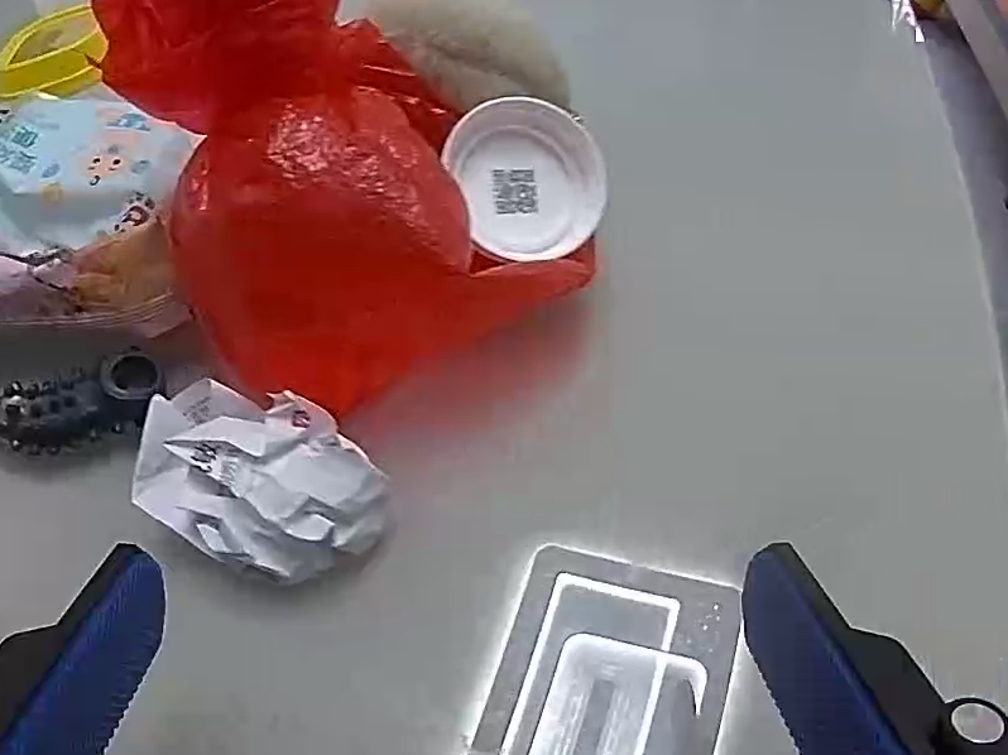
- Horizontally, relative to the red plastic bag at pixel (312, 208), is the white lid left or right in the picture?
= right
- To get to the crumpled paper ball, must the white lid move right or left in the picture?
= left
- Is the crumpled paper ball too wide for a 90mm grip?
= No
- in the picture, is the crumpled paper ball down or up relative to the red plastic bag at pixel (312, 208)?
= down
